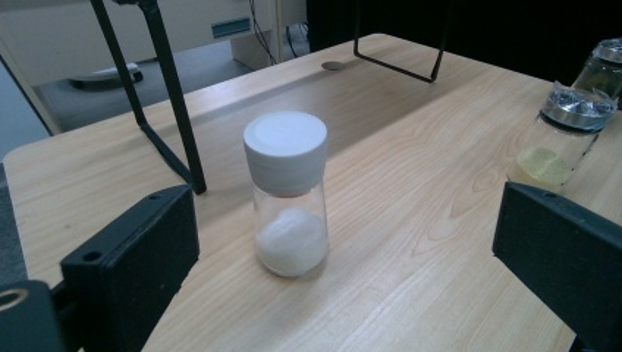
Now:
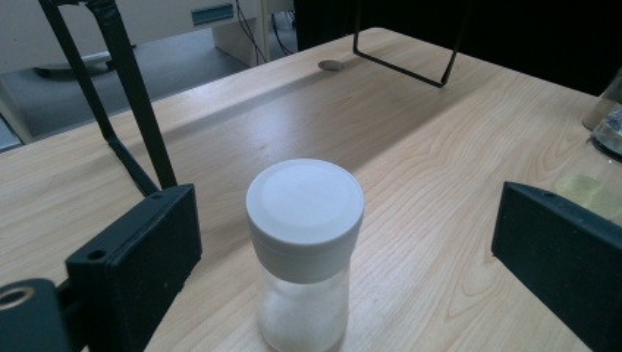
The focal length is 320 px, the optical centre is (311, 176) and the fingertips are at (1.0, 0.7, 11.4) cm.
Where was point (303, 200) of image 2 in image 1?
[282, 133]
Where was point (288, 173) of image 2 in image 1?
[275, 119]
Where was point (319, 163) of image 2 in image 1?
[299, 113]
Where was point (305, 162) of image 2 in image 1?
[288, 112]
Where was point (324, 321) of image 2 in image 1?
[305, 240]
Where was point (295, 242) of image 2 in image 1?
[278, 155]
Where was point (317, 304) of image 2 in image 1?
[297, 219]
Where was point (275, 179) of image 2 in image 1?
[265, 122]
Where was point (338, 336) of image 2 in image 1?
[319, 259]
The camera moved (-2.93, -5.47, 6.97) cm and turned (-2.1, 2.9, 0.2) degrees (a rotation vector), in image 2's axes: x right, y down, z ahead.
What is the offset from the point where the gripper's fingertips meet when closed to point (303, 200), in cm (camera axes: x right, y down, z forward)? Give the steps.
Same point in image 1: (282, 133)
Lens distortion: small
With the camera's turn undone = (282, 133) rotated by (2.1, -2.9, -0.2) degrees = (265, 121)
Shift in y = 121 - 200 = -79 px
Pixels from centre = 121 - 176 = -55 px
Depth = (focal length * move down - pixels from centre * move ahead) / shift = (320 * (-5.47) - (-55) * 6.97) / (-79) = (-1750.4 - (-383.35)) / (-79) = -1367.05 / (-79) = 17.3 cm
Right of the camera = (x - centre x) * depth / focal length = (303 - 311) * 17.3 / 320 = -0.4 cm
Down from the camera = (y - centre y) * depth / focal length = (200 - 176) * 17.3 / 320 = 1.3 cm
Offset = (right, down, depth) - fingertips = (-0.4, 1.3, 17.3) - (1.0, 0.7, 11.4) = (-1.4, 0.6, 5.9) cm
If I closed now, would that point be between the fingertips? no
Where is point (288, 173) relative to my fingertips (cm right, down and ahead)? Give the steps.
Same point in image 1: (275, 119)
Lens distortion: small
With the camera's turn undone = (275, 119) rotated by (2.1, -2.9, -0.2) degrees = (258, 107)
Shift in y = 107 - 173 = -66 px
Pixels from centre = 107 - 176 = -69 px
Depth = (focal length * move down - pixels from centre * move ahead) / shift = (320 * (-5.47) - (-69) * 6.97) / (-66) = (-1750.4 - (-480.93)) / (-66) = -1269.47 / (-66) = 19.2 cm
Right of the camera = (x - centre x) * depth / focal length = (288 - 311) * 19.2 / 320 = -1.4 cm
Down from the camera = (y - centre y) * depth / focal length = (173 - 176) * 19.2 / 320 = -0.2 cm
Offset = (right, down, depth) - fingertips = (-1.4, -0.2, 19.2) - (1.0, 0.7, 11.4) = (-2.4, -0.9, 7.8) cm
If I closed now, would that point be between the fingertips? no
